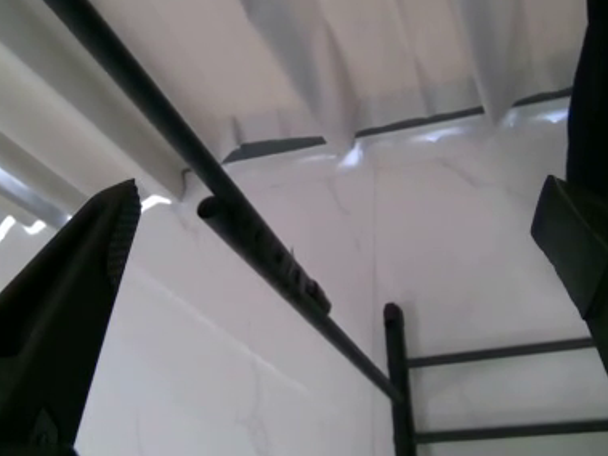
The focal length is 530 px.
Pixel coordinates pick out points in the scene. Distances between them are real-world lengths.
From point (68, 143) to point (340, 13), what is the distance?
2.573ft

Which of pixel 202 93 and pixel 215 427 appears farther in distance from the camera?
pixel 202 93

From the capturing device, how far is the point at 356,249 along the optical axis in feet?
4.178

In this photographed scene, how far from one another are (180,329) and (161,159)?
0.494 m

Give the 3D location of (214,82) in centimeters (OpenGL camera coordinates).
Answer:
(-23.3, 37.9, -134.1)

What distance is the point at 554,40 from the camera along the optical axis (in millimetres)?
1156

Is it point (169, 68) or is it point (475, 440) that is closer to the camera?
point (475, 440)

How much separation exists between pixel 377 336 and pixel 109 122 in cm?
85.3

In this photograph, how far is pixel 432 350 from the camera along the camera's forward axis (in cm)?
109.2

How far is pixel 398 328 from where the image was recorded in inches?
43.70

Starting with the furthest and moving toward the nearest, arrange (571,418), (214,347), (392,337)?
(214,347)
(392,337)
(571,418)

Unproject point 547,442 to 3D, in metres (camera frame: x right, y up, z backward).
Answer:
(0.436, -0.382, -0.942)

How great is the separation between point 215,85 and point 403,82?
48.4 cm

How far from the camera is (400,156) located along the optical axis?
1356 millimetres

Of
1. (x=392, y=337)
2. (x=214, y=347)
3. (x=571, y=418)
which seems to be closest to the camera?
(x=571, y=418)

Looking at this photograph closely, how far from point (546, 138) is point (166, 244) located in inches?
40.89

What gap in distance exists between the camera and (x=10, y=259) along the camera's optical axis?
1.684 meters

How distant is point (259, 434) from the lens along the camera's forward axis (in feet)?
3.723

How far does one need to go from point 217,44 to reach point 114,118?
1.139 ft

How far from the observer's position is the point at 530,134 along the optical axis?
1.252m

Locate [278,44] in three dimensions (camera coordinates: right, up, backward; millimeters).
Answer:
(-56, 409, -1140)

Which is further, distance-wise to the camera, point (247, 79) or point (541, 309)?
point (247, 79)

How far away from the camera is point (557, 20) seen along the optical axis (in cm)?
111.8
